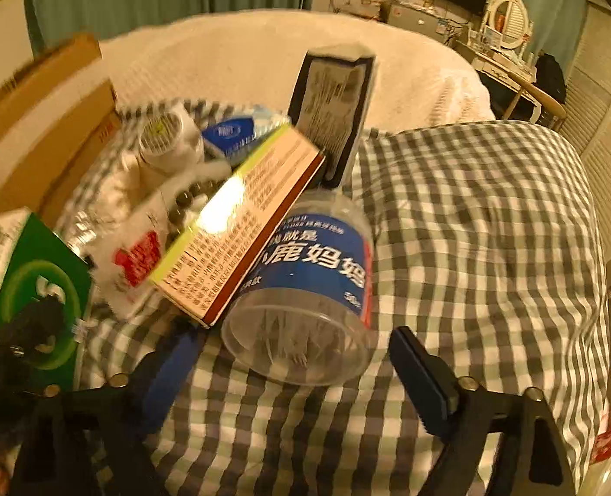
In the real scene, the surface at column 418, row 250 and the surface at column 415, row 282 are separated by two centimetres, point to point.
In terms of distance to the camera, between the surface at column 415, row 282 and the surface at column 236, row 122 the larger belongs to the surface at column 236, row 122.
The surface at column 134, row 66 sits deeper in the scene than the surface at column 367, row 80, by twelve centimetres.
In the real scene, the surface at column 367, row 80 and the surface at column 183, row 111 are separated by thirteen centimetres, point to point.
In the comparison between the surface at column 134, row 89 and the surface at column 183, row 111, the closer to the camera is the surface at column 183, row 111.
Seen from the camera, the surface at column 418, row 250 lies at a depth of fifteen centimetres.
